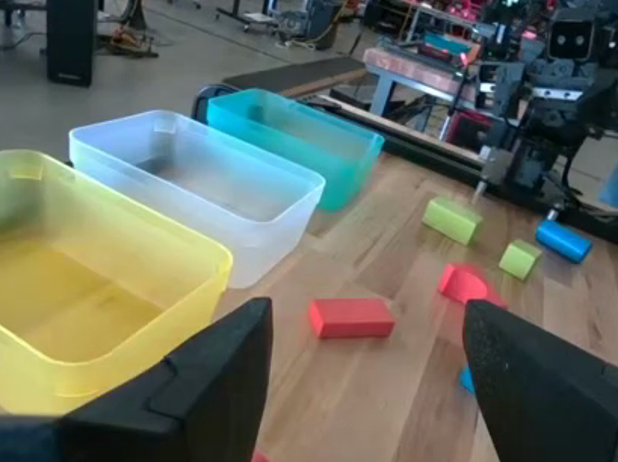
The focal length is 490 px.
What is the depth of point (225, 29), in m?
4.588
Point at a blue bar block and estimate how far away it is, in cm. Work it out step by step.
Position in the image: (552, 236)
Edge pixels: (538, 228), (587, 254)
Apparent size = sqrt((587 - 538)^2 + (254 - 228)^2) = 55 px
Actual size: about 6.3 cm
Distance = focal length * actual size / apparent size = 490 * 6.3 / 55 = 56.1 cm
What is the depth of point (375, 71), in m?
1.635
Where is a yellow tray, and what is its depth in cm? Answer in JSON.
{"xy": [38, 281], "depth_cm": 32.0}
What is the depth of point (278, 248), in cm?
39.8
